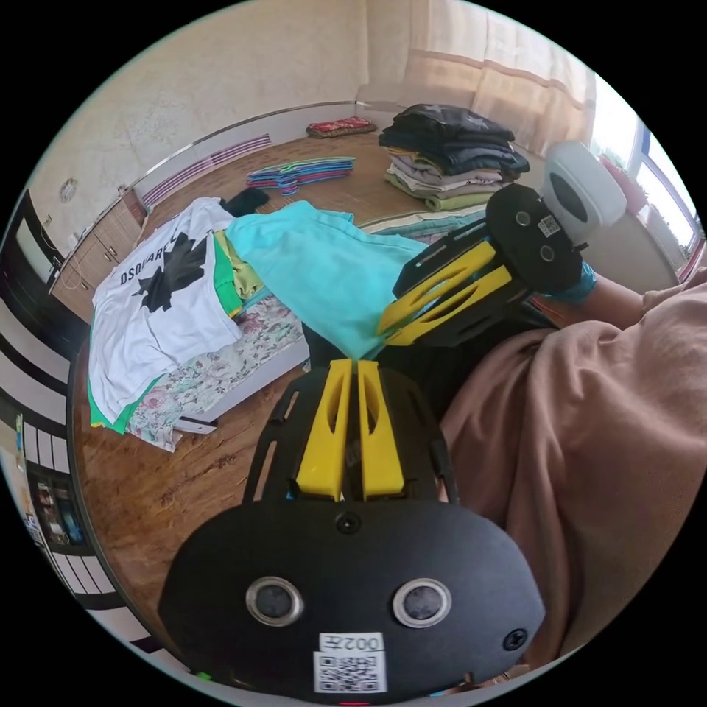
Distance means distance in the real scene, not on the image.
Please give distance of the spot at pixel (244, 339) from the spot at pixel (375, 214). 0.528 metres or so.
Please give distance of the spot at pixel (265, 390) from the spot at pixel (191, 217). 0.781 metres or so.
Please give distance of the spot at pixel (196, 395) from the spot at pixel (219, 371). 0.131 metres or so.
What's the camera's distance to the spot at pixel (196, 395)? 0.547 metres from the camera.
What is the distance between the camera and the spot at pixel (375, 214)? Its depth is about 0.537 metres.
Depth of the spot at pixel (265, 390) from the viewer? It's about 0.933 metres away.
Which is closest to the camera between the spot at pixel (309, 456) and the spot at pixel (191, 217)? The spot at pixel (309, 456) is closest.
